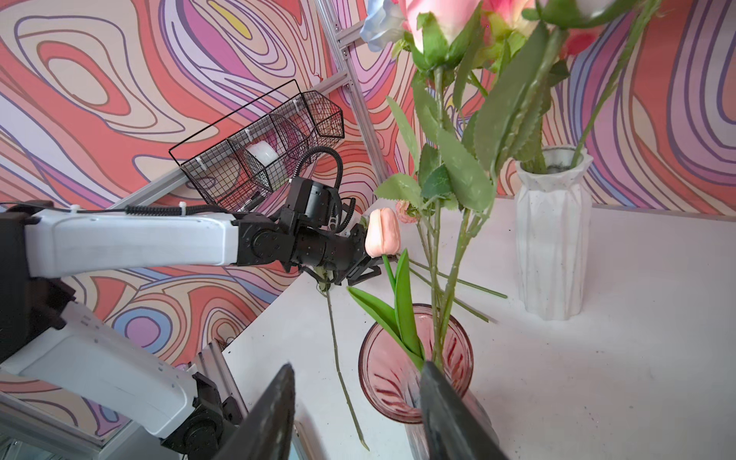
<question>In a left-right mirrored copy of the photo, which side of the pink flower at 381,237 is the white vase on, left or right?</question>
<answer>left</answer>
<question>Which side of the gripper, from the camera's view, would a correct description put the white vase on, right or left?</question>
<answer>right</answer>
